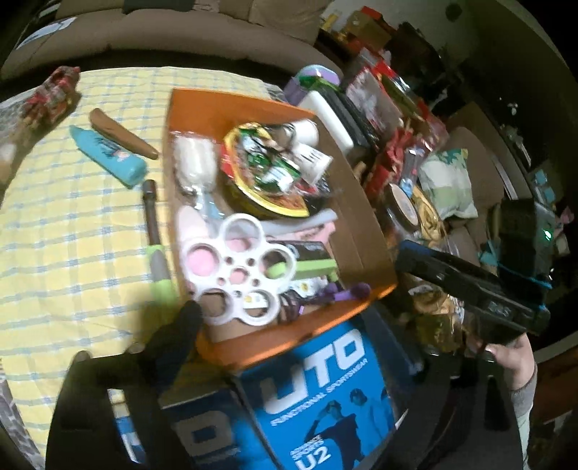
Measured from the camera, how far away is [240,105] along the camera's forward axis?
0.880ft

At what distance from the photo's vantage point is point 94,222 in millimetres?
185

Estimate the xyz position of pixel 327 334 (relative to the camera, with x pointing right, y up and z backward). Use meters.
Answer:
(0.045, -0.100, -0.218)

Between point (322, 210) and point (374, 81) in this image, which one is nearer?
point (322, 210)

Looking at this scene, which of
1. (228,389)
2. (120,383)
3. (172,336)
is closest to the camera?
(120,383)

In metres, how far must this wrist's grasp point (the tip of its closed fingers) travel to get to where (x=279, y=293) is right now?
0.119

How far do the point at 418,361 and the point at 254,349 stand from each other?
125mm

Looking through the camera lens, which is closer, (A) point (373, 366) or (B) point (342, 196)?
(A) point (373, 366)

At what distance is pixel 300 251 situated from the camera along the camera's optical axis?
0.270m

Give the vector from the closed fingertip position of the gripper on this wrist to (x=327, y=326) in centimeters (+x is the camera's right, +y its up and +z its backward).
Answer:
(3.8, -4.0, -5.0)

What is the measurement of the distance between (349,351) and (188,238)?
0.209 m

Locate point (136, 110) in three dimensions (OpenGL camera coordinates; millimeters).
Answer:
(-246, 217, -263)

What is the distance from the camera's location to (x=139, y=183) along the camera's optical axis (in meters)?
0.232

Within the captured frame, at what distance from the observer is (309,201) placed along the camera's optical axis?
0.291m

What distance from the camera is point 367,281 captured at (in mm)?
306

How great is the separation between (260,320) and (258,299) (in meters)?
0.024

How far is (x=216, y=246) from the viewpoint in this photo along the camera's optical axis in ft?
0.671

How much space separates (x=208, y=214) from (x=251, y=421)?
0.216 metres

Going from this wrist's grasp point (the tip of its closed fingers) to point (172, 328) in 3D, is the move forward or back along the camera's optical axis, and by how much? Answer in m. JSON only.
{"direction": "back", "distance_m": 0.042}

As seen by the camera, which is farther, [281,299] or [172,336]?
[281,299]

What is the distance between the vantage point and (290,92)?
0.491 metres

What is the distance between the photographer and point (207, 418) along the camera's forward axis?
0.128 m

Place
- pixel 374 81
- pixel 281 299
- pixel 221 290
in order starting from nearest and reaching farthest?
pixel 221 290 → pixel 281 299 → pixel 374 81

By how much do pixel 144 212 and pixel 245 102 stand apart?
0.653 feet

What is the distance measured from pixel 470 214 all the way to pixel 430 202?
100.9 cm

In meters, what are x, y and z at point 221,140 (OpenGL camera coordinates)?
(-0.097, 0.155, -0.311)

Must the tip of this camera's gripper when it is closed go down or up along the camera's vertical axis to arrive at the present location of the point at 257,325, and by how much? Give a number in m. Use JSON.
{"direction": "down", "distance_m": 0.054}
